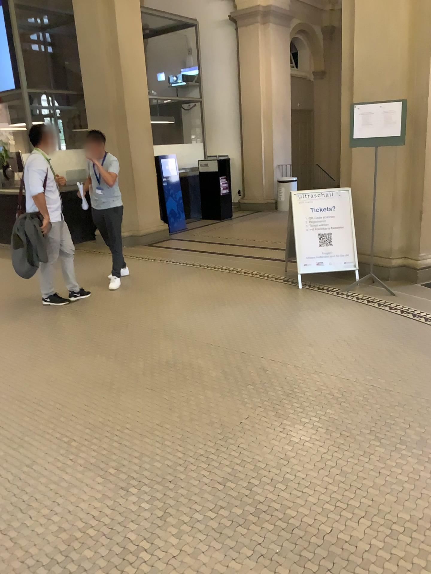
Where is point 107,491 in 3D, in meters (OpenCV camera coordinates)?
(-0.50, 0.96, 2.22)

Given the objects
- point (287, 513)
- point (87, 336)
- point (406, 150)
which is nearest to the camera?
point (287, 513)

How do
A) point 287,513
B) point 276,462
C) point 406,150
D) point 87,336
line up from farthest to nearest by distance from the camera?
point 406,150
point 87,336
point 276,462
point 287,513

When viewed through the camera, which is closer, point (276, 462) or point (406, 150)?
point (276, 462)

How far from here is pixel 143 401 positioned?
2988 mm

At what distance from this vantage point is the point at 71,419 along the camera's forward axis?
283 cm

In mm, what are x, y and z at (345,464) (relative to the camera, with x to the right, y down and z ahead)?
(624, 864, 2307)

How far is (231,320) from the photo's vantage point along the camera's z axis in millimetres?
4273

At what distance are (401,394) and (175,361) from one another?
1.56 metres

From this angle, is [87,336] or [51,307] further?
[51,307]

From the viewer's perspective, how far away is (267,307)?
457 centimetres

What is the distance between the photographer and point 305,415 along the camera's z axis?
9.00 feet

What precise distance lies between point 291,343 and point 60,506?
6.96ft

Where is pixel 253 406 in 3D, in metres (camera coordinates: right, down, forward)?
(0.22, 0.73, 2.88)

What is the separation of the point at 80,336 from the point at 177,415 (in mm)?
1604

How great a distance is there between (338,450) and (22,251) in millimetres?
3504

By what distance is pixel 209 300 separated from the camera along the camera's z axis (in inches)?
190

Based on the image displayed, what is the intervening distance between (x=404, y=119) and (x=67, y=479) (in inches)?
161

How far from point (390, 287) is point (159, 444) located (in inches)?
127

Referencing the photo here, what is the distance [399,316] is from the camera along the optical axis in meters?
4.14

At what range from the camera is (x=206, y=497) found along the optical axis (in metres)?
2.14

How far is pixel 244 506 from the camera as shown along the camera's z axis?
6.80 ft

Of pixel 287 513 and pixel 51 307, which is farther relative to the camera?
pixel 51 307
